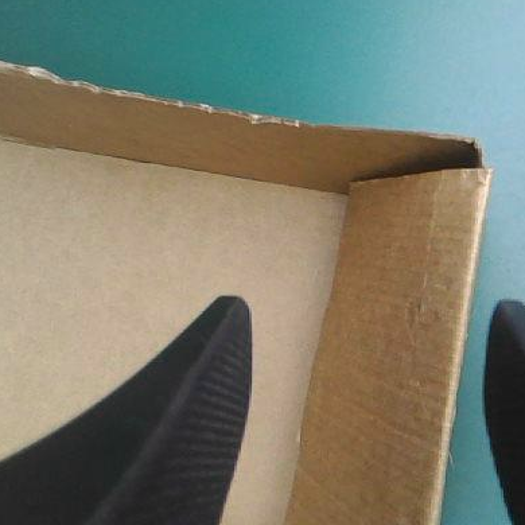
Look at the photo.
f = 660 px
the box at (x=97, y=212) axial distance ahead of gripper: 21.5 centimetres
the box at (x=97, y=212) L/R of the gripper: left
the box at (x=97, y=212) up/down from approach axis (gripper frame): down: 7.0 centimetres
